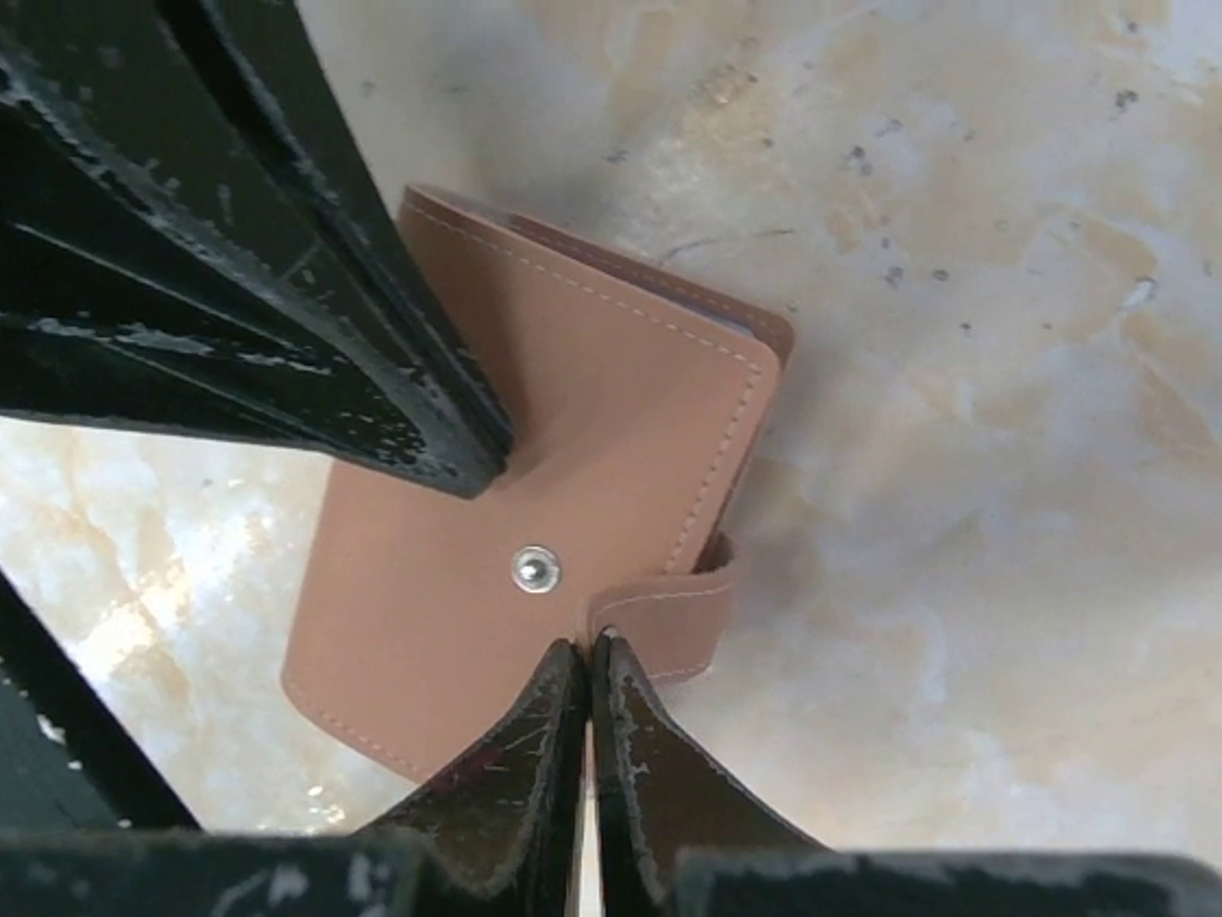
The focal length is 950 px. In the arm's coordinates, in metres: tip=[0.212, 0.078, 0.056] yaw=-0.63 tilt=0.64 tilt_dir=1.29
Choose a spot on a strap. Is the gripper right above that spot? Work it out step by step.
Strap: pixel (669, 624)
Where the gripper would land: (651, 573)
Gap right in the picture ≈ 0.010 m
Gap up in the picture ≈ 0.002 m
Picture right, in the arm's axes = (cos(yaw), sin(yaw)) = (cos(-0.63), sin(-0.63)) = (0.808, -0.589)
Picture up, in the arm's axes = (-sin(yaw), cos(yaw)) = (0.589, 0.808)
Move = gap right · picture right + gap up · picture up = 0.010 · (0.808, -0.589) + 0.002 · (0.589, 0.808) = (0.009, -0.004) m
Goal = tip + move = (0.212, 0.078) + (0.009, -0.004) = (0.221, 0.074) m
Distance to move = √(0.009² + (-0.004)²) = 0.010 m
Lined up (within 0.02 m)? 0.010 < 0.02, so yes
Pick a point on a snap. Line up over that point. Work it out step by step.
Snap: pixel (532, 571)
Where the gripper would land: (651, 573)
Gap right in the picture ≈ -0.016 m
Gap up in the picture ≈ 0.008 m
Picture right, in the arm's axes = (cos(yaw), sin(yaw)) = (cos(-0.63), sin(-0.63)) = (0.808, -0.589)
Picture up, in the arm's axes = (-sin(yaw), cos(yaw)) = (0.589, 0.808)
Move = gap right · picture right + gap up · picture up = -0.016 · (0.808, -0.589) + 0.008 · (0.589, 0.808) = (-0.008, 0.016) m
Goal = tip + move = (0.212, 0.078) + (-0.008, 0.016) = (0.204, 0.094) m
Distance to move = √((-0.008)² + 0.016²) = 0.018 m
Lined up to begin with (within 0.02 m)? 0.018 < 0.02, so yes
